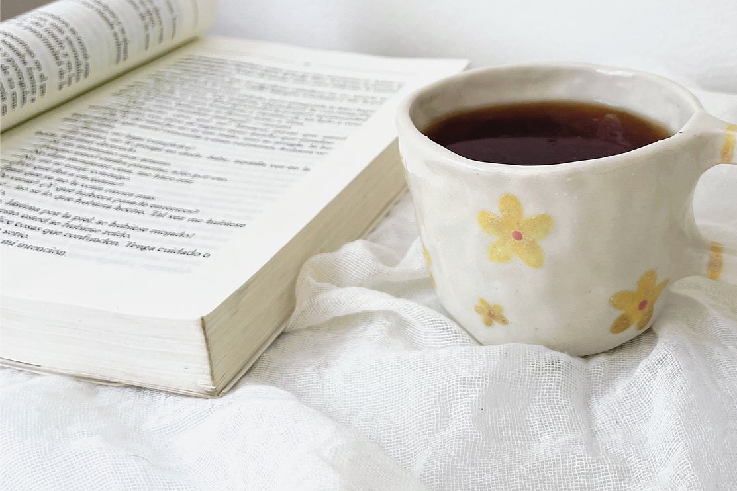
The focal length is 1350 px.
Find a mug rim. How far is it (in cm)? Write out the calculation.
Pixel: (545, 169)
Endpoints: (397, 123), (703, 112)
Size in the image = √((703 − 397)² + (123 − 112)²) = 306 px
Actual size ≈ 8.8 cm
Depth = focal length × actual size / size in the image = 1350 × 8.8 / 306 = 38.8 cm
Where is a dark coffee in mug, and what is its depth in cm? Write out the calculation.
Pixel: (545, 132)
Endpoints: (425, 132), (667, 132)
Size in the image = 667 − 425 = 242 px
Actual size ≈ 7.7 cm
Depth = focal length × actual size / size in the image = 1350 × 7.7 / 242 = 43.0 cm
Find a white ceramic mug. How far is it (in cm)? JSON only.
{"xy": [620, 212], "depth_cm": 38.0}
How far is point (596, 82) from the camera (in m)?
0.44
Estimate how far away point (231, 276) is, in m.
0.42
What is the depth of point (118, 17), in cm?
56.9
